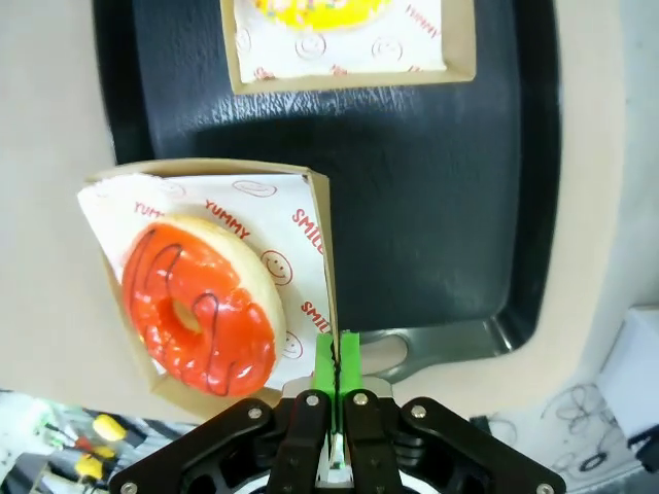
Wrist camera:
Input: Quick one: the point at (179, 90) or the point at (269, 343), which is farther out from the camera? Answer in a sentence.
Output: In terms of distance to the camera, between the point at (269, 343) and the point at (179, 90) the larger belongs to the point at (179, 90).
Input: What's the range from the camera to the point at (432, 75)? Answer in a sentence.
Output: From where the picture was taken, the point at (432, 75) is about 182 millimeters away.
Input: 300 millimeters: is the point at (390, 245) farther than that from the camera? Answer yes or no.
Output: no
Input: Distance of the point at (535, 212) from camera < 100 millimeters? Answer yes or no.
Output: no
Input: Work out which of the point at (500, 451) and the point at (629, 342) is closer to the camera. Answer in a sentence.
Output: In the comparison between the point at (500, 451) and the point at (629, 342), the closer to the camera is the point at (500, 451).
